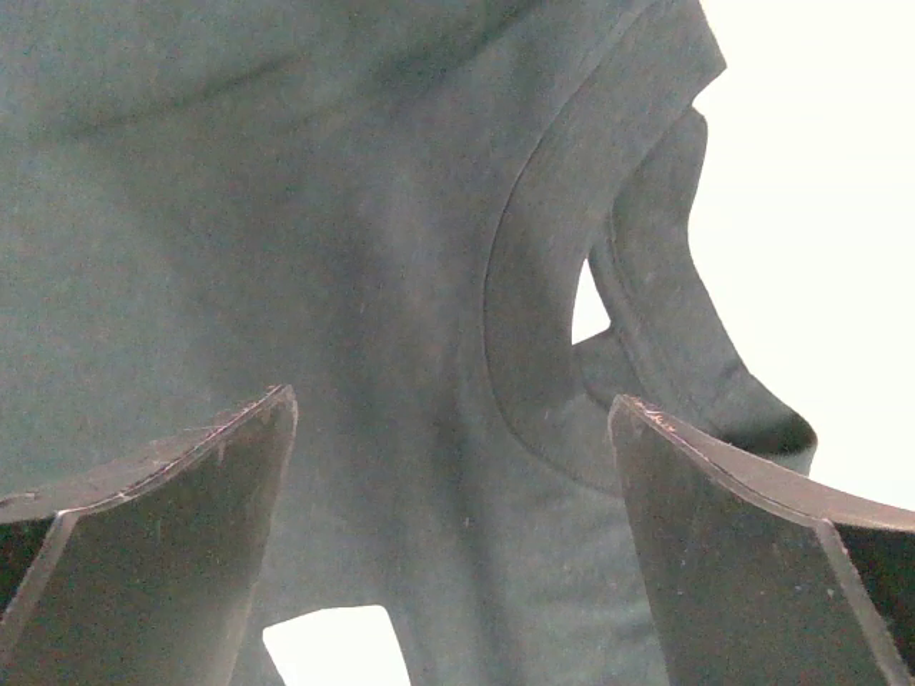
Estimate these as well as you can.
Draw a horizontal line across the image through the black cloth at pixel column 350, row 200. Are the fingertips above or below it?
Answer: Below.
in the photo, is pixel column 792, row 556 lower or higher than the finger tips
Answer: Lower.
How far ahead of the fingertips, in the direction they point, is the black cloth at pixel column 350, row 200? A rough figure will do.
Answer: 0.06m.
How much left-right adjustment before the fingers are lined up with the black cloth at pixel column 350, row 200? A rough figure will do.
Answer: 0.03m to the left.
